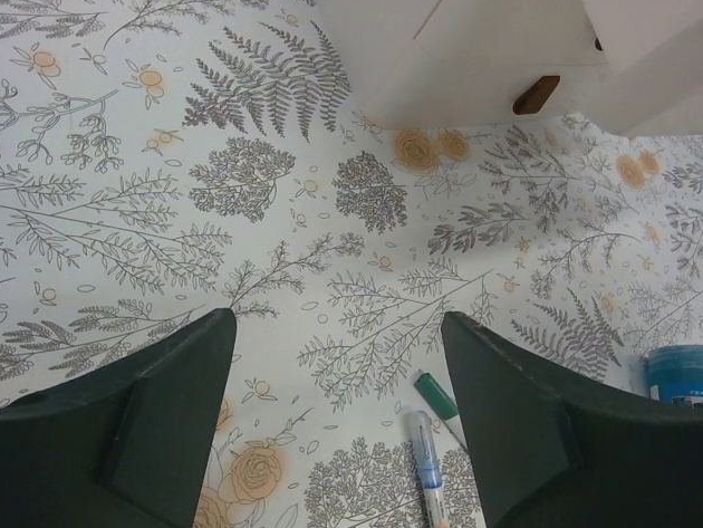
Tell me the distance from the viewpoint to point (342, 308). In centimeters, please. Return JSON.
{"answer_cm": 27.9}
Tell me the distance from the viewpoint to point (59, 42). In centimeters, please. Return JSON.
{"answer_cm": 25.8}
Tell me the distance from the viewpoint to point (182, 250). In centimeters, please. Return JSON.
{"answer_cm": 25.0}
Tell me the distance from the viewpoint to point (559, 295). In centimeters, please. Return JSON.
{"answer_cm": 36.0}
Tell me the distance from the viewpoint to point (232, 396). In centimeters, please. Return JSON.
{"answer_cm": 23.7}
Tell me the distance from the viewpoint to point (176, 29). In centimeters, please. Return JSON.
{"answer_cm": 29.4}
